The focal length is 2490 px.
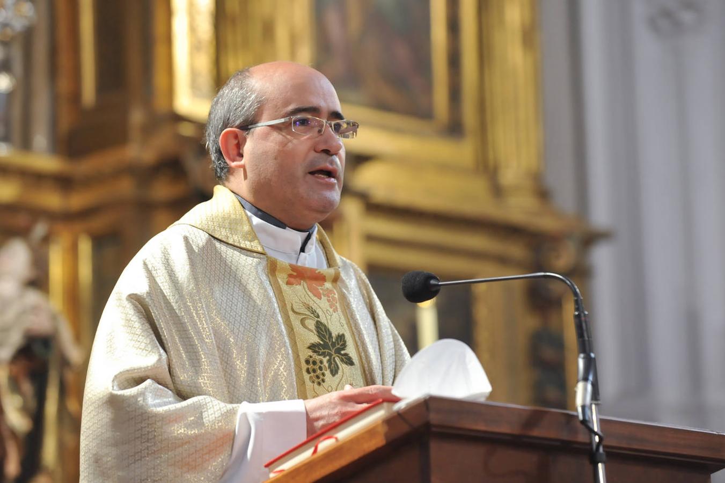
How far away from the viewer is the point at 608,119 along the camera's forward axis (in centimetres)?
1911

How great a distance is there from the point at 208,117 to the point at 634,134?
13189 millimetres

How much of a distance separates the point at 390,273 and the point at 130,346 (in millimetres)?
9385

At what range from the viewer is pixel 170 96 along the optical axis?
1245 cm

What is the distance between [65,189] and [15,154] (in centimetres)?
36

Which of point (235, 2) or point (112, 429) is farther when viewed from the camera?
point (235, 2)

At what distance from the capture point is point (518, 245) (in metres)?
15.9

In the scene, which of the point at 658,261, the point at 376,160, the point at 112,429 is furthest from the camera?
the point at 658,261

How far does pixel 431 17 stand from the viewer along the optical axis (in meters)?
16.1

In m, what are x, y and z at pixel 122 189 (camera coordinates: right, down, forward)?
(-1.17, -0.25, 12.20)

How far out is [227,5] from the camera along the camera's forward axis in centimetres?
1295

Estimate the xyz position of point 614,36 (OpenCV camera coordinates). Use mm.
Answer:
(1971, -1600, 19469)

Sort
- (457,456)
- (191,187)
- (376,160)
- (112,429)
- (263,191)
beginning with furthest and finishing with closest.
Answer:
(376,160) → (191,187) → (263,191) → (112,429) → (457,456)

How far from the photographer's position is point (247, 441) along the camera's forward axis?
4957 millimetres

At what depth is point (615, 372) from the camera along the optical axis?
18437mm

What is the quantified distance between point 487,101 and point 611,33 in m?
3.41

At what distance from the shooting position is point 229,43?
12.8 meters

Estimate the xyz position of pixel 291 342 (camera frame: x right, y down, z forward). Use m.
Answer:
(-0.16, 0.23, 5.75)

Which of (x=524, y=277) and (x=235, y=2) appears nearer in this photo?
(x=524, y=277)

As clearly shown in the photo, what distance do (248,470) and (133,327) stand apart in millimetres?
410

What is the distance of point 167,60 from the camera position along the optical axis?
1252 cm

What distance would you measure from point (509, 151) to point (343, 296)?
10.1 m

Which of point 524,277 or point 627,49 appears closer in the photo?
point 524,277
